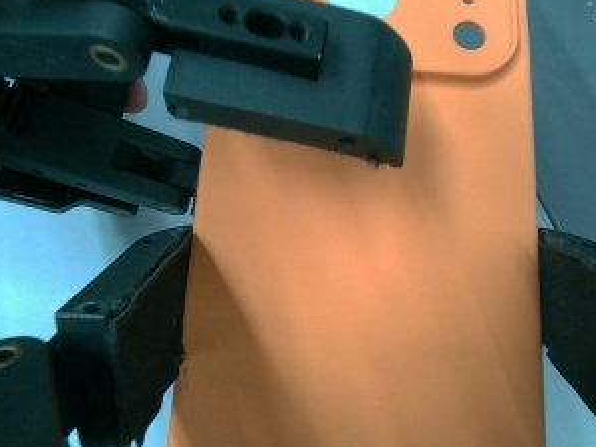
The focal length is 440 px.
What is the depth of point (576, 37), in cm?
18.1
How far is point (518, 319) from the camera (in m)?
0.078
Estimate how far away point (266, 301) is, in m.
0.079
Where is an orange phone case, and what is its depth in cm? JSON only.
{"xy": [365, 278], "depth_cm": 8.0}
